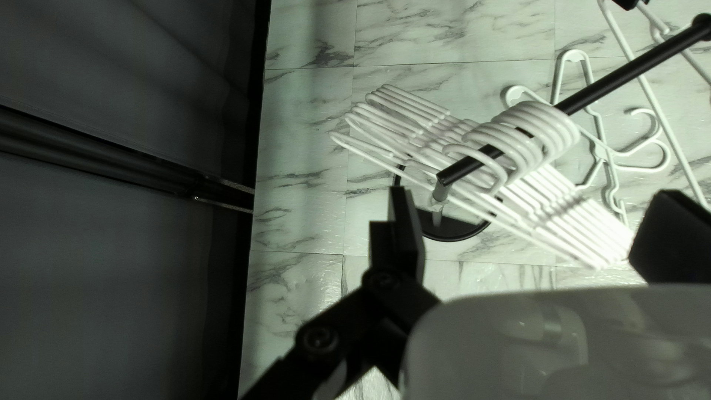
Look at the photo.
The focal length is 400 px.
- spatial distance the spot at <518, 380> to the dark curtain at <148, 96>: 630 mm
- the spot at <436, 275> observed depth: 597 mm
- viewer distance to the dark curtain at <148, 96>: 576 mm
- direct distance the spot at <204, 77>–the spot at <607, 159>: 648 mm
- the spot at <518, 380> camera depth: 67 mm
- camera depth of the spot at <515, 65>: 612 mm
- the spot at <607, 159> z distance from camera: 568 mm
